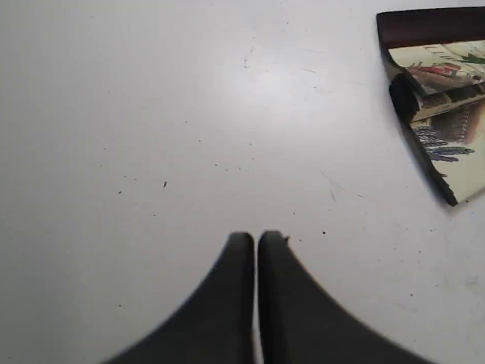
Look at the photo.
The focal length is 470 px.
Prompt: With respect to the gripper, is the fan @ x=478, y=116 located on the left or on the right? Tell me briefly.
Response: Relative to the gripper, the fan @ x=478, y=116 is on the right.

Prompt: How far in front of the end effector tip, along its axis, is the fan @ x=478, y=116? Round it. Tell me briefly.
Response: The fan @ x=478, y=116 lies ahead of the gripper tips, along the gripper axis, by 19 centimeters.

